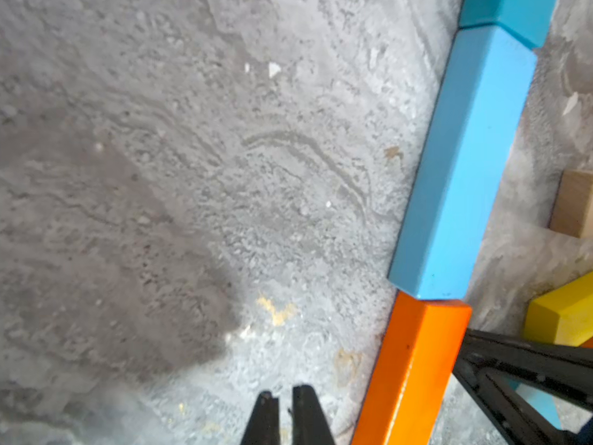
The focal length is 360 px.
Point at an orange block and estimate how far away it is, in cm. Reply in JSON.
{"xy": [409, 397], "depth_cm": 13.2}
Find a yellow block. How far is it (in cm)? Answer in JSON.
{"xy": [580, 306], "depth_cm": 19.2}
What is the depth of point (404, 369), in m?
0.129
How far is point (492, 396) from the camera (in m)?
0.148
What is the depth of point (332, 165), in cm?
10.9
